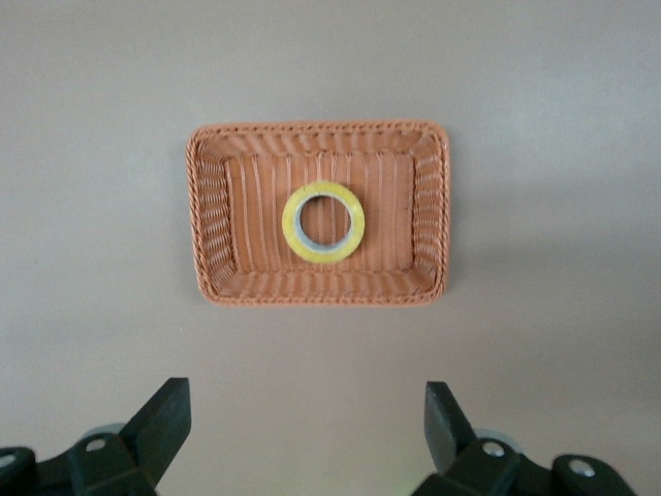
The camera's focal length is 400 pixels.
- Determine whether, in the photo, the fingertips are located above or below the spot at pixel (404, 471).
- Above.
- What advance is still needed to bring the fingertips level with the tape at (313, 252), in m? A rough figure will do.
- Approximately 0.40 m.
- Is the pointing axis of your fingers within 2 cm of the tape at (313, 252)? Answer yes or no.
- no
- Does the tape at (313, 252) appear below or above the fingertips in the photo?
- Above.
